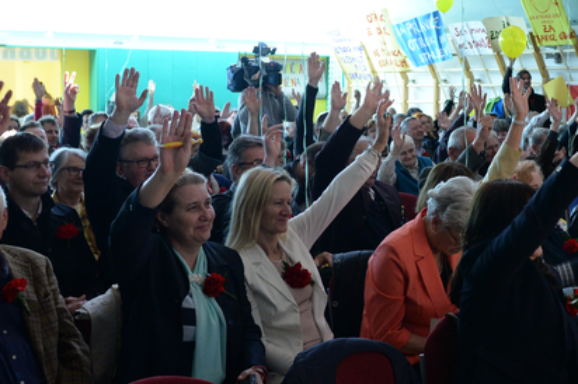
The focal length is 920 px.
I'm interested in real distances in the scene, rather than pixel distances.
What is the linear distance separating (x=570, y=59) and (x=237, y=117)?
6.27m

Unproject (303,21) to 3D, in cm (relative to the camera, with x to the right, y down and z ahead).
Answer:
(24, -270, 1439)

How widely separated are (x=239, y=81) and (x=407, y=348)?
5746 mm

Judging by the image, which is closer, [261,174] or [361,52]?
[261,174]

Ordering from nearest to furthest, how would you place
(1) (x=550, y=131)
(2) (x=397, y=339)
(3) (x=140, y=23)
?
(2) (x=397, y=339), (1) (x=550, y=131), (3) (x=140, y=23)

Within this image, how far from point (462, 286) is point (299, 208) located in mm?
3069

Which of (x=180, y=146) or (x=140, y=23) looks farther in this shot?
(x=140, y=23)

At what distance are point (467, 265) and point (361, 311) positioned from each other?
1.16 m

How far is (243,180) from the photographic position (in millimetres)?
3319

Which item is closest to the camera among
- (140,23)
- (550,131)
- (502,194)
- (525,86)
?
(502,194)

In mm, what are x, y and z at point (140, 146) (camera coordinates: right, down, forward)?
(-583, -188, 3770)

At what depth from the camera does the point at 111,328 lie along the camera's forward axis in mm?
3021

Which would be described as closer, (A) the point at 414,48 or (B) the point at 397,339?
(B) the point at 397,339

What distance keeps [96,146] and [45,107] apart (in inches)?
182

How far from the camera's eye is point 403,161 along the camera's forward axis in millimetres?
6180

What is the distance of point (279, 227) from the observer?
3.27 m

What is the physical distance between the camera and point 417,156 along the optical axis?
6.57 meters

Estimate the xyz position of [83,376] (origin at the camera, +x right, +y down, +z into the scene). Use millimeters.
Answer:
(-584, 528, 2801)

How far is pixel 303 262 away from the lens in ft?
11.1

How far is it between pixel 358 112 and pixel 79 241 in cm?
139

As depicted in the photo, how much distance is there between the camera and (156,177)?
2.96 m

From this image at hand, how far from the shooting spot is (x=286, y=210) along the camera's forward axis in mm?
3255

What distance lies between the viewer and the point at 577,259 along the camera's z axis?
392 cm
